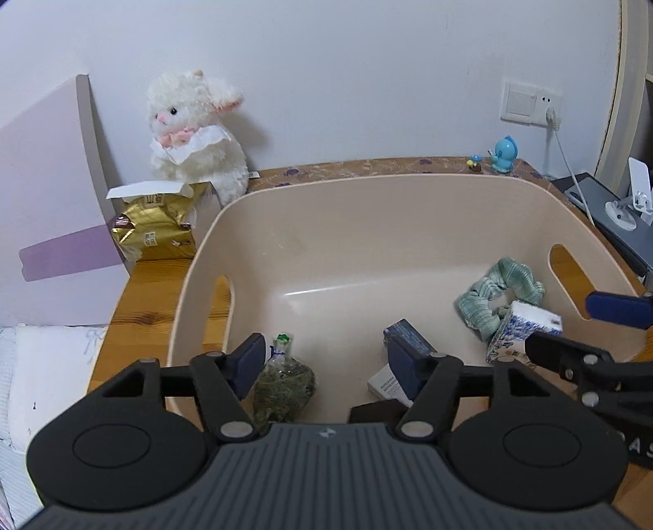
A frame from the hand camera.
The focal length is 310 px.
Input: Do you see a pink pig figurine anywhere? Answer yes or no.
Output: No
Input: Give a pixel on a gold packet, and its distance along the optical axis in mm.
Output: (x=156, y=232), 359 millimeters
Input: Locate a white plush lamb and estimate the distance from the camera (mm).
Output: (x=195, y=138), 382 millimeters
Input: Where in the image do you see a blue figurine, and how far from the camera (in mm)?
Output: (x=505, y=154), 488 millimeters
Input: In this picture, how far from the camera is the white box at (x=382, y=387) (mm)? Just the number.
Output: 230
